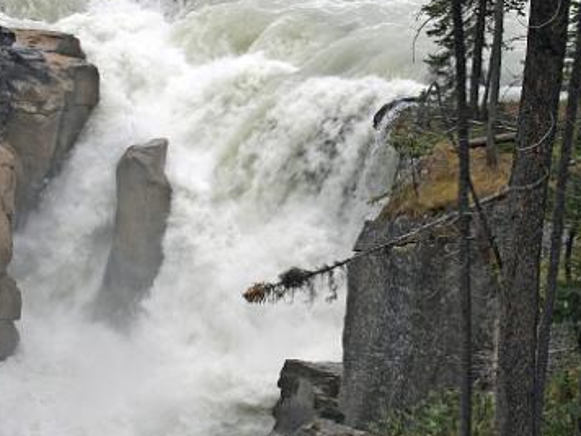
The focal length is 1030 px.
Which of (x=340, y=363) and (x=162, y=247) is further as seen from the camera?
(x=162, y=247)

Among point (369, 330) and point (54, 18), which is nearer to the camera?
point (369, 330)

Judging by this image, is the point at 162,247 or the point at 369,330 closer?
the point at 369,330

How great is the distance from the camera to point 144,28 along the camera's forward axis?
39.9m

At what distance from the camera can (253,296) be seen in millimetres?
10219

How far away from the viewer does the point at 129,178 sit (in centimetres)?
2906

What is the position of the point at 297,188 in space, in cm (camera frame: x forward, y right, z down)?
(2776, 20, -79)

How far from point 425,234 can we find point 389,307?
5.29ft

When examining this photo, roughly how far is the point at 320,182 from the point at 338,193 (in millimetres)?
806

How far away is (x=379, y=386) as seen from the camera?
17.0 metres

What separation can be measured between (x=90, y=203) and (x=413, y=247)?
15.4 meters

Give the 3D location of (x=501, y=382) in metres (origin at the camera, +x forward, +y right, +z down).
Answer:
(9.72, 1.99, 1.55)

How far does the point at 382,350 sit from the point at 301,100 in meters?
13.7

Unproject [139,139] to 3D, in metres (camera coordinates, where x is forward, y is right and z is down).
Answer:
(31.01, -4.56, -2.36)

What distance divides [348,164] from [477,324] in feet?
38.9

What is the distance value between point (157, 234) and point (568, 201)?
59.1 feet

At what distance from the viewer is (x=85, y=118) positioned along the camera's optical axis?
102 ft

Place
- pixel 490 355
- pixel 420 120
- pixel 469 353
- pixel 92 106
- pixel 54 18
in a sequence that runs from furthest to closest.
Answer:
1. pixel 54 18
2. pixel 92 106
3. pixel 420 120
4. pixel 490 355
5. pixel 469 353

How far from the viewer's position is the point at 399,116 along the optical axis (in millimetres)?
23718

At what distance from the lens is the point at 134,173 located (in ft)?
95.0

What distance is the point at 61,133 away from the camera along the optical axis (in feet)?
98.1

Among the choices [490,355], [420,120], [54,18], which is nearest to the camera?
[490,355]

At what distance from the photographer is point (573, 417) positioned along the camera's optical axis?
41.0ft
